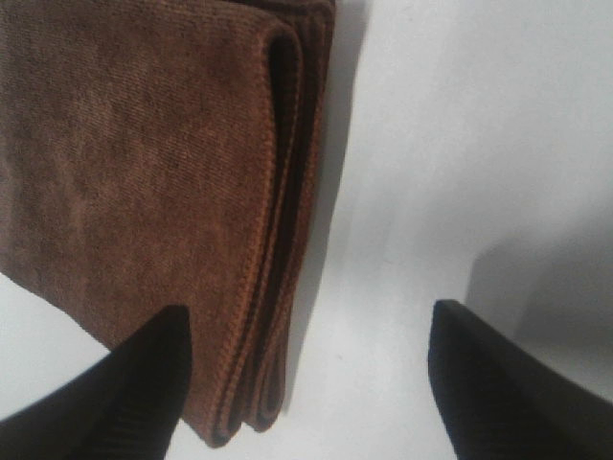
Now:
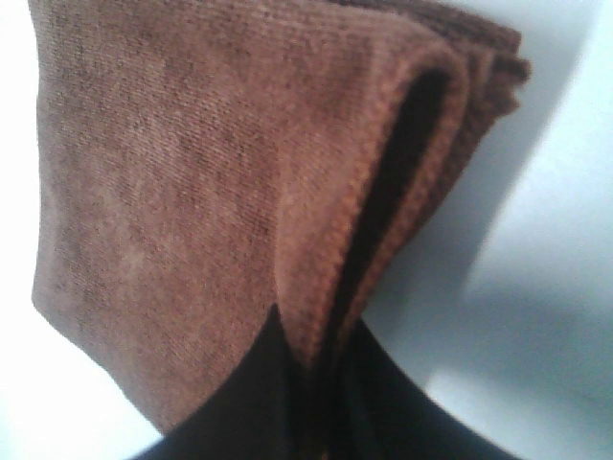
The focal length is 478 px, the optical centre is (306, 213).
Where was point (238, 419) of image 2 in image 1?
on the gripper
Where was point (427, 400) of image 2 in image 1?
on the gripper
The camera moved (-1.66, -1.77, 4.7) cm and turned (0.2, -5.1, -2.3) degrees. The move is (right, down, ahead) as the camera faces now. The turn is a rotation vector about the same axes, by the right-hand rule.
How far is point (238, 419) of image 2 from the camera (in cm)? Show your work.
In image 1: it moves with the camera, so can't triangulate
Depth by eye: about 7.0 cm
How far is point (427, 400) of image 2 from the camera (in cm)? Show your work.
In image 1: it moves with the camera, so can't triangulate
Depth by eye: about 7.6 cm
